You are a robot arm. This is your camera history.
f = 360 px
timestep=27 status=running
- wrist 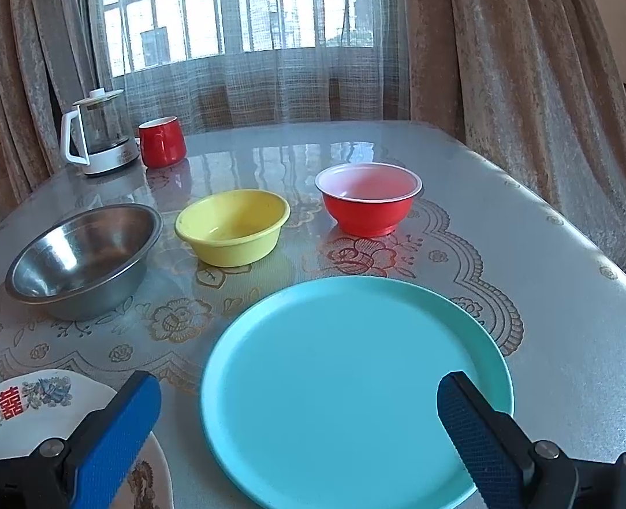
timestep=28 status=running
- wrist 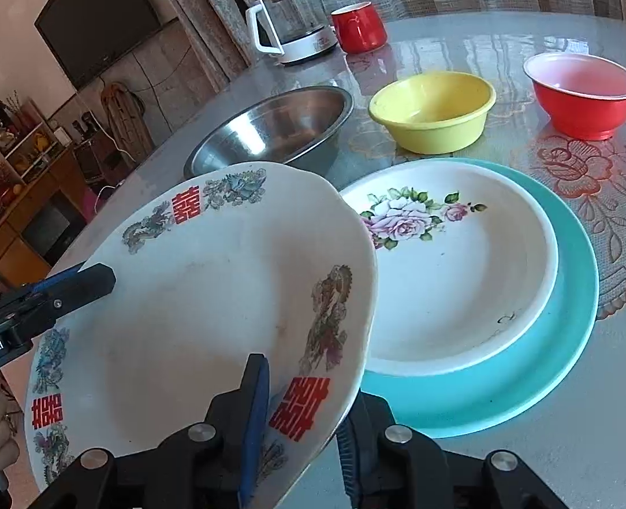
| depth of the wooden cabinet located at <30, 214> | 2057 millimetres |
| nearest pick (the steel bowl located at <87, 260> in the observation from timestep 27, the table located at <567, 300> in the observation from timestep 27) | The table |
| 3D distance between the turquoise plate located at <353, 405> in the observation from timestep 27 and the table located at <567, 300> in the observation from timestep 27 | 239 millimetres |
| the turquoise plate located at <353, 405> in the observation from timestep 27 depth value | 208 millimetres |
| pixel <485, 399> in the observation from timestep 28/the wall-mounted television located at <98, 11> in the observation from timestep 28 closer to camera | Pixel <485, 399> in the observation from timestep 28 |
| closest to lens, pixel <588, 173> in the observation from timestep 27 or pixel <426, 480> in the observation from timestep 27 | Pixel <426, 480> in the observation from timestep 27 |
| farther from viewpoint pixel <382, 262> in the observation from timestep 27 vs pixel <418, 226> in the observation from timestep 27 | Pixel <418, 226> in the observation from timestep 27 |
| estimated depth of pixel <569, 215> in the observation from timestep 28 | 179 millimetres |
